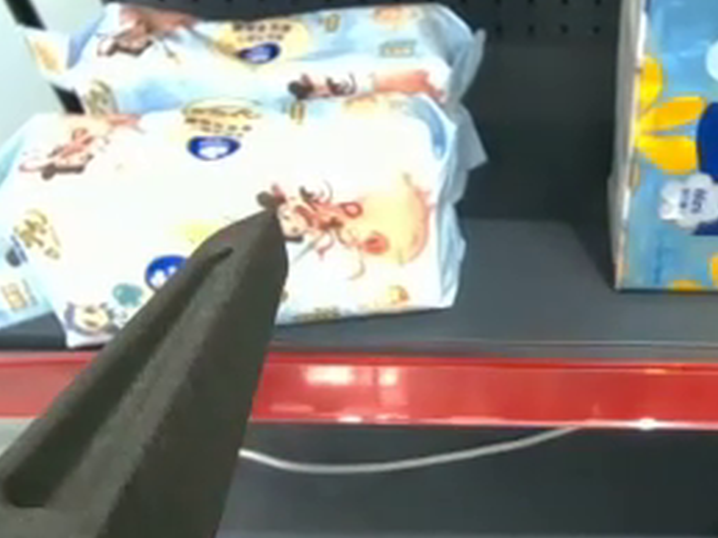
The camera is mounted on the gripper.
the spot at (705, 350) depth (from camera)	19 inches
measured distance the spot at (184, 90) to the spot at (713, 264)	12 inches
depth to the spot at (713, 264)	19 inches
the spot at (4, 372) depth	22 inches
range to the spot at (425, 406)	20 inches
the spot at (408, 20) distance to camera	21 inches
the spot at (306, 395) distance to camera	20 inches
